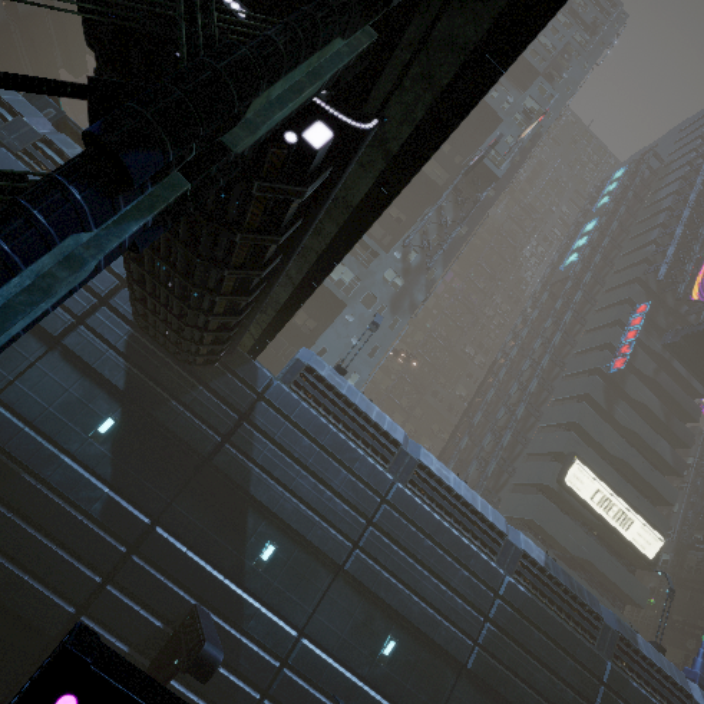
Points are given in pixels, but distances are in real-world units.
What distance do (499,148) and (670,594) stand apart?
1393 inches

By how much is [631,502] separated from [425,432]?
28.6 metres

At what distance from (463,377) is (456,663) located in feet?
167

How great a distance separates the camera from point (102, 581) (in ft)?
45.2

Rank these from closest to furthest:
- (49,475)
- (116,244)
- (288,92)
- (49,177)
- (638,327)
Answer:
1. (49,177)
2. (116,244)
3. (288,92)
4. (49,475)
5. (638,327)

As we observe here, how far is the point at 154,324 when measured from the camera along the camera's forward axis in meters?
13.6

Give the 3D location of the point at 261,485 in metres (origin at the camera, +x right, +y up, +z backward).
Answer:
(-3.06, -4.50, -15.69)

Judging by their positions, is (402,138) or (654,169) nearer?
(402,138)

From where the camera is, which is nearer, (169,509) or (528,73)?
(169,509)

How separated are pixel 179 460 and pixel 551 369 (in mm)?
39725

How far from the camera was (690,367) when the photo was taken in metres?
41.8

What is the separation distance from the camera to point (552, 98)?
45894mm

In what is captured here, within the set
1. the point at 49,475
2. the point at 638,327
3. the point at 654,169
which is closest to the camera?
the point at 49,475

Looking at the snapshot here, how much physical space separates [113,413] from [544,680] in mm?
18649

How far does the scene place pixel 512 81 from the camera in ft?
164

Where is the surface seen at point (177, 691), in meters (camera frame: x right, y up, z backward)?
(-5.05, -9.79, -13.51)

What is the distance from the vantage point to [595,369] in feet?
132

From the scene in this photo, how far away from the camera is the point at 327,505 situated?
1637 cm

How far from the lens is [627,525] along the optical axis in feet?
118

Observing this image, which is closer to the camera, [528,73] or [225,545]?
[225,545]

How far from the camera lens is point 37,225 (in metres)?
2.63

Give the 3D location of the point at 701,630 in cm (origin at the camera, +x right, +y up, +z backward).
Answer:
(3008, -2386, -4015)

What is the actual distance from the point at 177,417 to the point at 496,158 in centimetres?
3717
